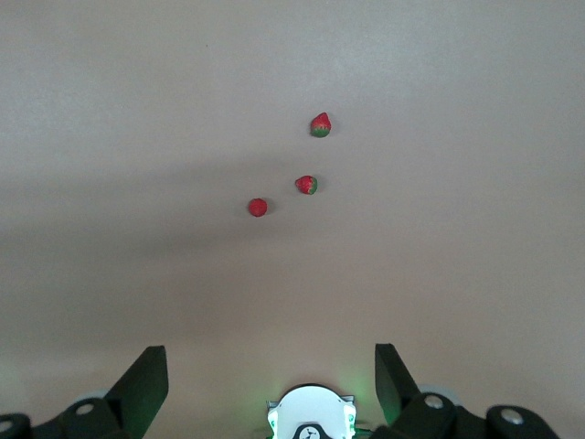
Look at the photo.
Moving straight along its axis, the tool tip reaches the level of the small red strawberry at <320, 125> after 0.411 metres.
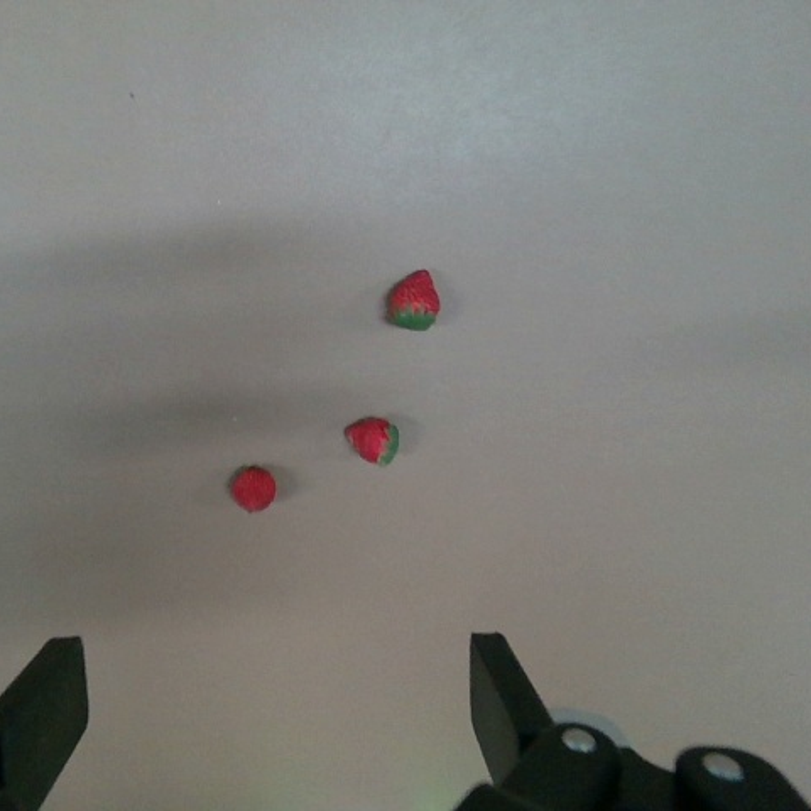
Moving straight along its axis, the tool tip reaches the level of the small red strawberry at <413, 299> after 0.255 metres.
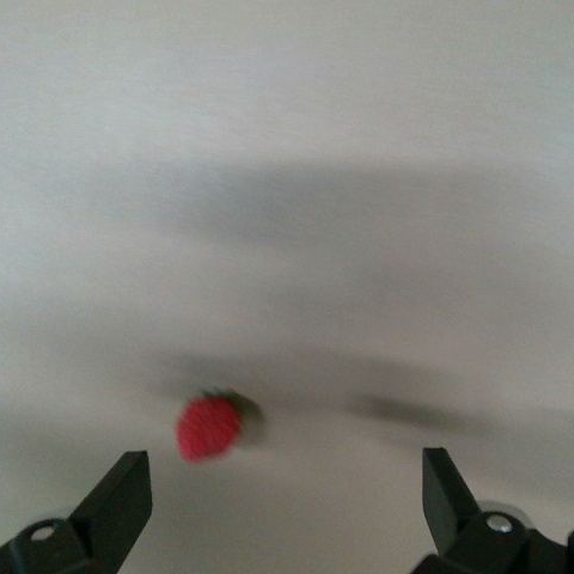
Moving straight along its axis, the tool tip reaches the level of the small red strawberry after 0.061 metres.
